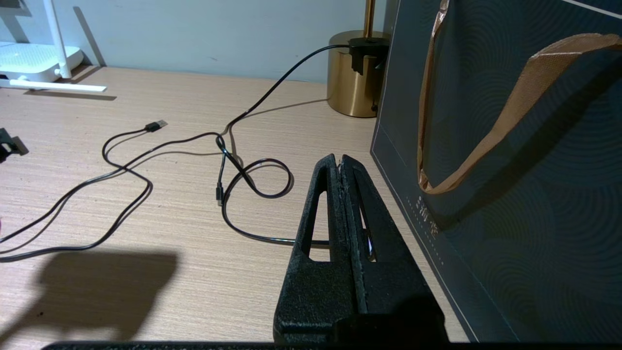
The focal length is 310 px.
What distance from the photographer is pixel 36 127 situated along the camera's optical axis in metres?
0.51

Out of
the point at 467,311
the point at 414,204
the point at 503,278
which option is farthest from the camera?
the point at 414,204

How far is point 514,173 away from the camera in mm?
205

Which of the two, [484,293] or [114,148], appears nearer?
[484,293]

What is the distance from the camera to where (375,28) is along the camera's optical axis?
0.56 metres

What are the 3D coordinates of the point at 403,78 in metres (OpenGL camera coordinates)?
(0.098, 0.104, -0.334)

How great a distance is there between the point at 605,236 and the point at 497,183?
0.238 ft

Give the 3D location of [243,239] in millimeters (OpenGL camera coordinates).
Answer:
(-76, -71, -352)

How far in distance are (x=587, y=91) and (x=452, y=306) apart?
0.22 m

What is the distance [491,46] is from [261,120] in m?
0.38

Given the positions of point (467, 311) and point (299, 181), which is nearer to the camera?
point (467, 311)

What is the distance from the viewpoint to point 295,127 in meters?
0.52

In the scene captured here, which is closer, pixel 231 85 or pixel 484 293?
pixel 484 293

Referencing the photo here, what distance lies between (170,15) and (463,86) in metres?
0.57

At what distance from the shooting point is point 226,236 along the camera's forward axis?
0.35 meters

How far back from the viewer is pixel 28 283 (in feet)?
1.02

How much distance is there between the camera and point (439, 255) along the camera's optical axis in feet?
1.04

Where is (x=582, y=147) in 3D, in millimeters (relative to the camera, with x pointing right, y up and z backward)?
(138, 14, -159)

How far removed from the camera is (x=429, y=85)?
0.844ft

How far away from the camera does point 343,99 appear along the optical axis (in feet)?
1.77

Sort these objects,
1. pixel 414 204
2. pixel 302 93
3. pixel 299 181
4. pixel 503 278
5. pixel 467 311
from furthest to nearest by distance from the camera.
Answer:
pixel 302 93 > pixel 299 181 > pixel 414 204 > pixel 467 311 > pixel 503 278

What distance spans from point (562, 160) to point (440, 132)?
11.2cm
